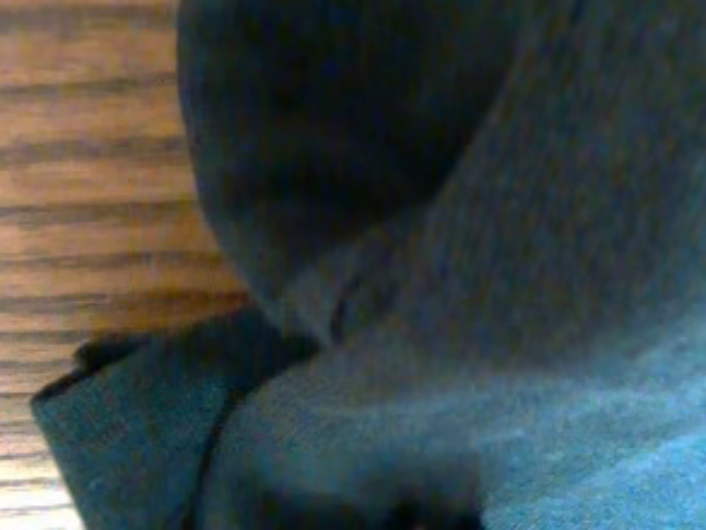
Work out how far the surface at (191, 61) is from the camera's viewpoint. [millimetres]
approximately 74 millimetres
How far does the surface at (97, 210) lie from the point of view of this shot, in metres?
approximately 0.080 metres
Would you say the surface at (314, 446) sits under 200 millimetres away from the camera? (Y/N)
Y
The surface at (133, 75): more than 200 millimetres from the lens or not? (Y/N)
N
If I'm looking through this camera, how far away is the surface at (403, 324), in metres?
approximately 0.080 metres
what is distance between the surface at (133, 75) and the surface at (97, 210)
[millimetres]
approximately 14 millimetres
